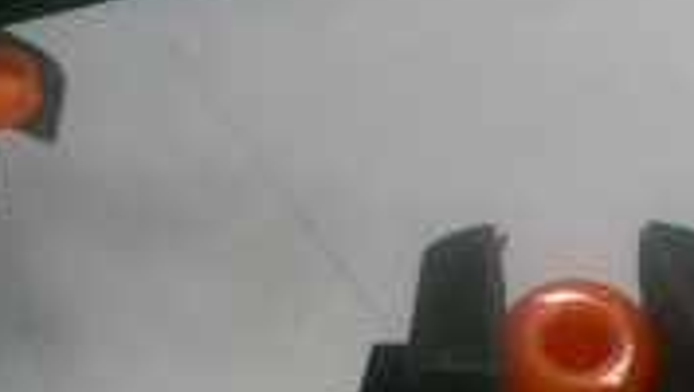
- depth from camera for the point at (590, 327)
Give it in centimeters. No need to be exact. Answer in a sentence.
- Along the camera's viewing axis, the point at (590, 327) is 9 centimeters out.
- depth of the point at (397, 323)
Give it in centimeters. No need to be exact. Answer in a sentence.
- The distance between the lens and the point at (397, 323) is 26 centimeters.
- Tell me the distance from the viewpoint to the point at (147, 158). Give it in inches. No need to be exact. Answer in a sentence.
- From the viewpoint of this photo, the point at (147, 158) is 14 inches away.
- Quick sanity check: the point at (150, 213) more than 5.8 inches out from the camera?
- Yes.
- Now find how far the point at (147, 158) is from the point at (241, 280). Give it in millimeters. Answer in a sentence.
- The vector from the point at (241, 280) to the point at (147, 158) has a length of 92 millimeters.
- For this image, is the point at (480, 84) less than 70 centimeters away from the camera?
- Yes.
